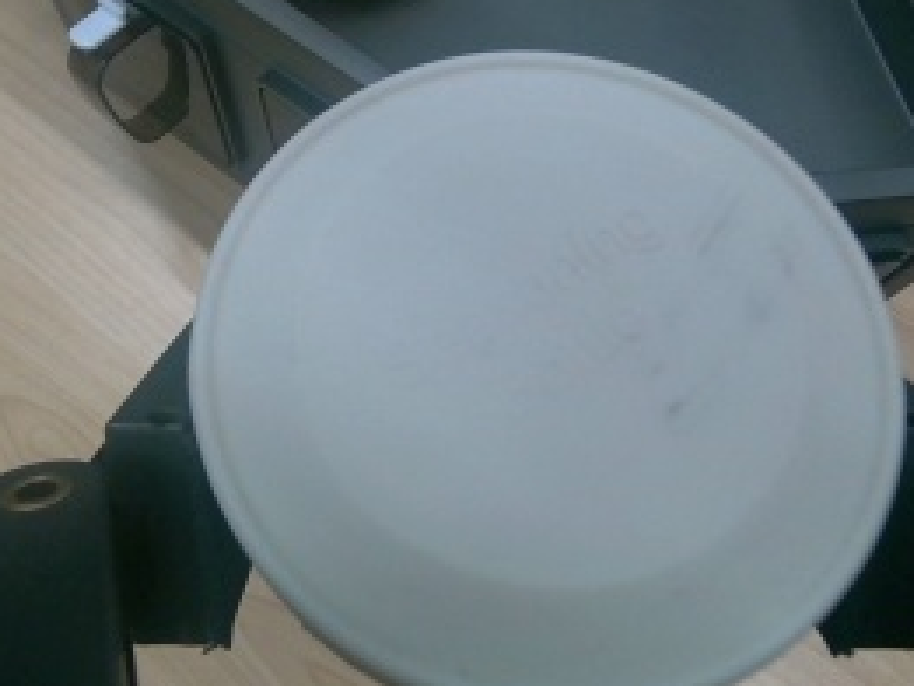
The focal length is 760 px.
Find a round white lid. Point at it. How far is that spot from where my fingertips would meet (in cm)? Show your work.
Where the fingertips would meet: pixel (488, 348), depth ≈ 11.2 cm
Round white lid: pixel (548, 386), depth ≈ 6.9 cm
Forward = object depth - fingertip depth = 6.9 - 11.2 = -4.3 cm
Right of the fingertips ≈ 0.2 cm
Down from the fingertips ≈ 0.0 cm
Distance = √(forward² + right² + down²) = √((-4.3)² + 0.2² + 0.0²) = 4.3 cm
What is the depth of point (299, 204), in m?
0.08
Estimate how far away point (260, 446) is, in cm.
6.7
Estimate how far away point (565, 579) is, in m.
0.06
